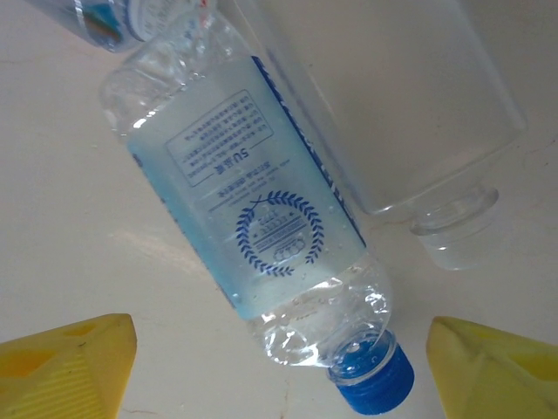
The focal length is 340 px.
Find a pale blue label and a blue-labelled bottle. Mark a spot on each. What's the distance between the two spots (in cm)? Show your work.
Pale blue label: pixel (247, 188), depth ≈ 10.9 cm
Blue-labelled bottle: pixel (202, 118), depth ≈ 10.8 cm
Difference across the image ≈ 2.6 cm
Depth difference = 10.9 - 10.8 = 0.1 cm
Straight-line distance = √(difference across the image² + depth difference²) = √(2.6² + 0.1²) = 2.6 cm
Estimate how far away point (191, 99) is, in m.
0.108
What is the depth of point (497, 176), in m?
0.149
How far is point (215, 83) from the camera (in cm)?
10.7
